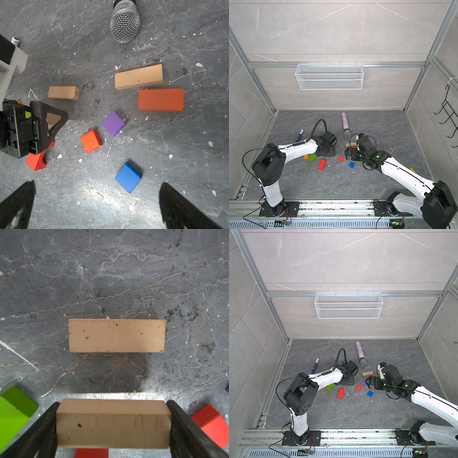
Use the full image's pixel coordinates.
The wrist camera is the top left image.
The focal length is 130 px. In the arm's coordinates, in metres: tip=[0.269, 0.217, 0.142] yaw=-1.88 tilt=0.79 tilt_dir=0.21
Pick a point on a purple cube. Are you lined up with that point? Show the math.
Purple cube: pixel (113, 123)
Going straight down, the gripper lands at: (130, 162)
Error right in the image ≈ -0.024 m
Error up in the image ≈ 0.059 m
Image right, in the arm's axes = (cos(yaw), sin(yaw)) = (cos(-1.88), sin(-1.88)) = (-0.304, -0.953)
Image up, in the arm's axes = (-sin(yaw), cos(yaw)) = (0.953, -0.304)
Move = error right * image right + error up * image up = -0.024 * (-0.304, -0.953) + 0.059 * (0.953, -0.304) = (0.064, 0.005) m
New position = tip + move = (0.269, 0.217) + (0.064, 0.005) = (0.333, 0.222) m
Length of the move = sqrt(0.064^2 + 0.005^2) = 0.064 m
Lined up (within 0.02 m)? 0.064 >= 0.02, so no
